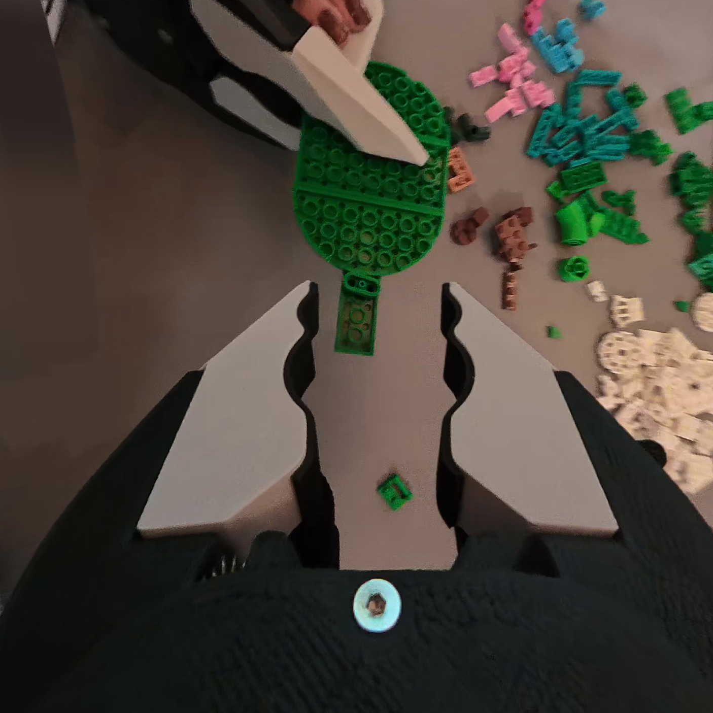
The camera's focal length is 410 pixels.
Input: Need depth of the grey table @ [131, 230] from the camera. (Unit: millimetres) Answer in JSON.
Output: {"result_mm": 220}
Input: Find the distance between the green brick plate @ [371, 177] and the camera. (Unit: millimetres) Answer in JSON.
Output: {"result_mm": 166}
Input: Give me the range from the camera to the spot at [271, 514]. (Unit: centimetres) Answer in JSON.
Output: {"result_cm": 7}
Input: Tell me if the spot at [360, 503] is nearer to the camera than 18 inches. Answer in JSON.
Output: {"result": true}
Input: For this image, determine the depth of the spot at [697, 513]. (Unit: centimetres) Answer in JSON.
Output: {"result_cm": 6}
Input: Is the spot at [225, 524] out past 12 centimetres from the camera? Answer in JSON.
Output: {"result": false}
